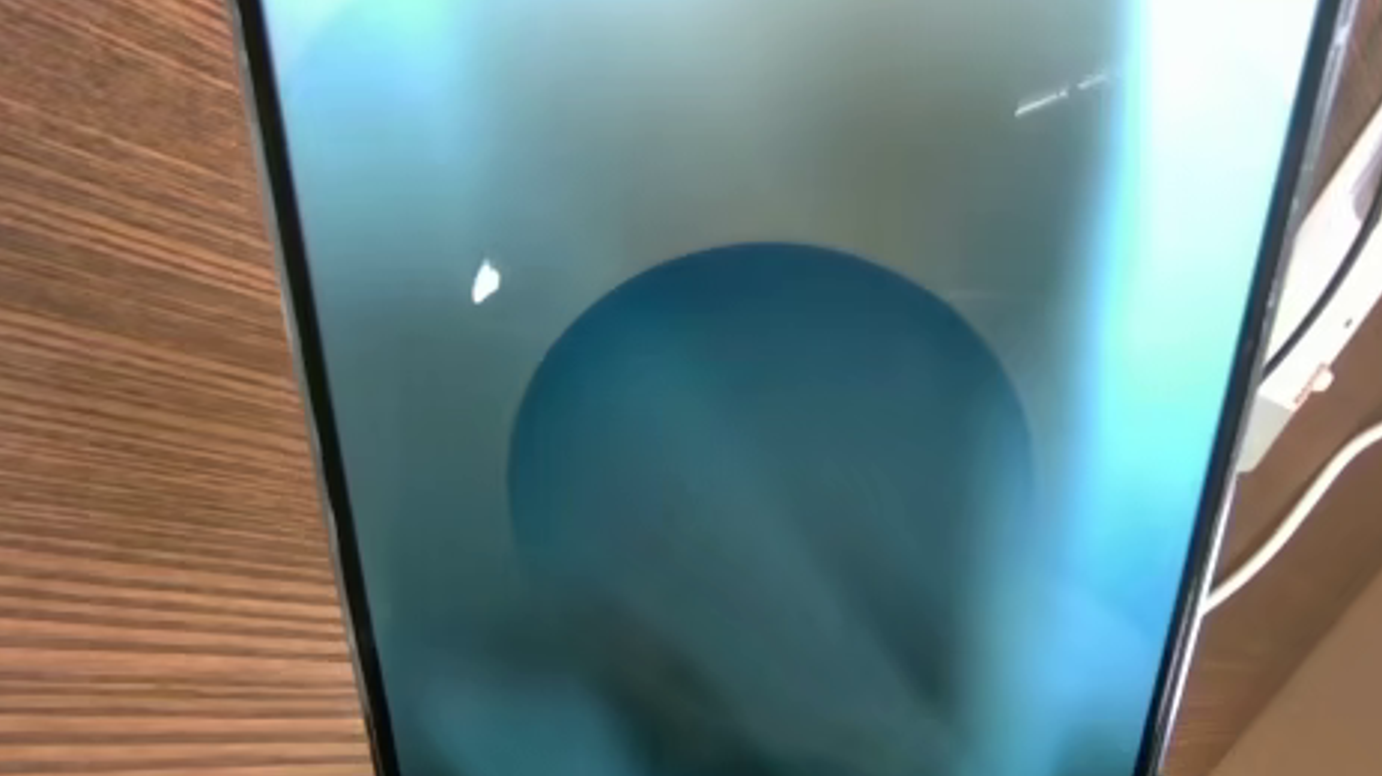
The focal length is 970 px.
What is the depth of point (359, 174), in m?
0.069
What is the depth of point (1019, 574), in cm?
8.1
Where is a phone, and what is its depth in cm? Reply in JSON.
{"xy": [780, 237], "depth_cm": 7.1}
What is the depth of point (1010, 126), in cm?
6.8
